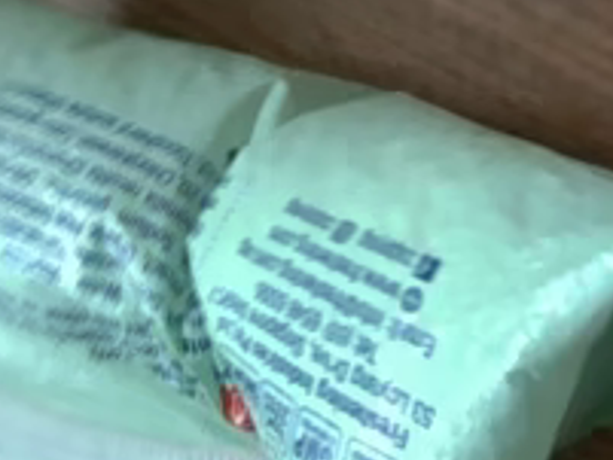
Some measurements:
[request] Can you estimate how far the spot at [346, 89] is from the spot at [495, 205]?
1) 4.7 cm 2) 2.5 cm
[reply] 2) 2.5 cm
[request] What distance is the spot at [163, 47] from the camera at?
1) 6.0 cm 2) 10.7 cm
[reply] 2) 10.7 cm
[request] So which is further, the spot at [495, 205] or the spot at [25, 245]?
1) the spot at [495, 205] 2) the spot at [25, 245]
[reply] 2) the spot at [25, 245]
